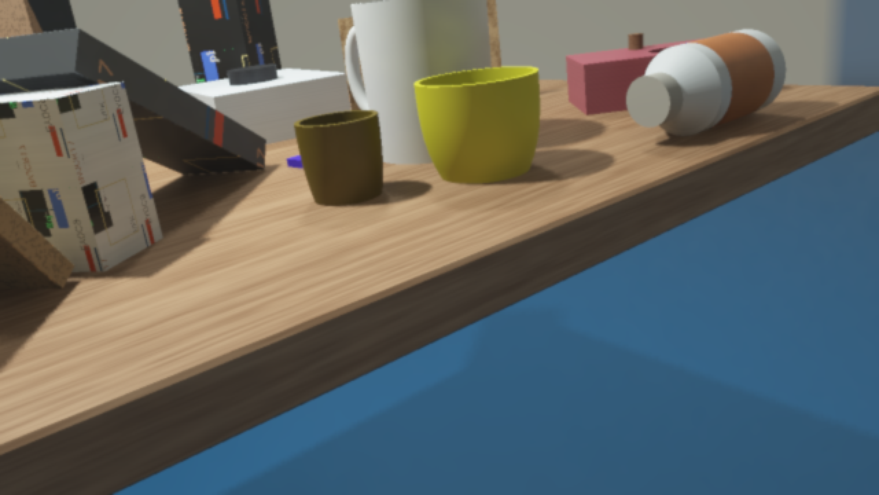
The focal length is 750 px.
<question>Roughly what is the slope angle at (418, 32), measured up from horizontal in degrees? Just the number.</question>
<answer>89</answer>
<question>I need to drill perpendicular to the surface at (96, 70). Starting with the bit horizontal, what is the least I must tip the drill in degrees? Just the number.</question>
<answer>0</answer>
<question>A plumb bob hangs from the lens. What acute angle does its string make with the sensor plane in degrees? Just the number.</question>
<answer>19</answer>
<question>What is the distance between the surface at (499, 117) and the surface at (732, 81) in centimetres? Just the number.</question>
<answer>15.2</answer>
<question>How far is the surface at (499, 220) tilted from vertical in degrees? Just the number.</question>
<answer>90</answer>
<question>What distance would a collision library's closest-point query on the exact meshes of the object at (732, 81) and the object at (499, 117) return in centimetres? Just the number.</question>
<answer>5.7</answer>
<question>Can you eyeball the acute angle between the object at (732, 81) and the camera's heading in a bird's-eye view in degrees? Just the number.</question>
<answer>52</answer>
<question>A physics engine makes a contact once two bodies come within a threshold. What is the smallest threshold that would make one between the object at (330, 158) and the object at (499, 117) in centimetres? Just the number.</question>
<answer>2.3</answer>
